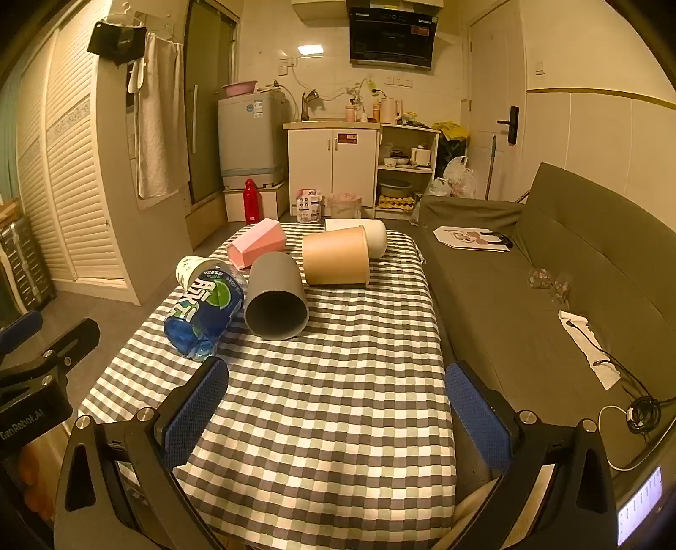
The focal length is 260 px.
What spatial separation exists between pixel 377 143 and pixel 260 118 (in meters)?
0.909

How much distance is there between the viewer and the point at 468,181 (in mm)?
1785

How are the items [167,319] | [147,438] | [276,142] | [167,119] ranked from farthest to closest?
[276,142] → [167,119] → [167,319] → [147,438]

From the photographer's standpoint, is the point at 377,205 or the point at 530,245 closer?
the point at 530,245

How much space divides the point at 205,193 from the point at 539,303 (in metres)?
2.140

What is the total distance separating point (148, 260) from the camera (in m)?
1.153

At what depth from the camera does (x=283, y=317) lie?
31.2 centimetres

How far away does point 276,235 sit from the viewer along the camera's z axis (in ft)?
1.448

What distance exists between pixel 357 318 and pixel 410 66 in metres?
2.462

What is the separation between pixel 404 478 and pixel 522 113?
175.8 centimetres

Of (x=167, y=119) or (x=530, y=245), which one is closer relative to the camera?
(x=530, y=245)

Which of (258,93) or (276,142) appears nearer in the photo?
(258,93)

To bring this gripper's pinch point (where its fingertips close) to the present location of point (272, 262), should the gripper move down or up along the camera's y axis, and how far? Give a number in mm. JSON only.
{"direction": "up", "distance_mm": 63}

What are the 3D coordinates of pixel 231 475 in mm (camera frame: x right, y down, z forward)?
(-83, 150, 152)

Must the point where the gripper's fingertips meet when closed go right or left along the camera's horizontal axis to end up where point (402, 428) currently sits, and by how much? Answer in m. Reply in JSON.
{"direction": "right", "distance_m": 0.055}

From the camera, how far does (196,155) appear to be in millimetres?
1511

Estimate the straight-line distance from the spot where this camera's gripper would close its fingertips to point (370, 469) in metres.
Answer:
0.117

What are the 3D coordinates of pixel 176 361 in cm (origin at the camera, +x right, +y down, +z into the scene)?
(-18.4, 8.8, 24.8)

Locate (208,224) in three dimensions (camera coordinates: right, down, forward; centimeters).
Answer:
(-100.6, -46.8, 181.9)

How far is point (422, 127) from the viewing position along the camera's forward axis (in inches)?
69.33

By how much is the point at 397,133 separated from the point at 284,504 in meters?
2.338

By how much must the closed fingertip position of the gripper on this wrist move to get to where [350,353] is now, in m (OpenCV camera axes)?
(0.012, 0.037, 0.145)

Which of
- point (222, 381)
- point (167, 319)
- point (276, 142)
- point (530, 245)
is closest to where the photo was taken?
point (222, 381)

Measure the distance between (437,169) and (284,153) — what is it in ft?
4.277

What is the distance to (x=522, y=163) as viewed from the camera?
3.642 ft

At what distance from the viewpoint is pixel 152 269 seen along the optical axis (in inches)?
46.74

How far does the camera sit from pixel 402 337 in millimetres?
294
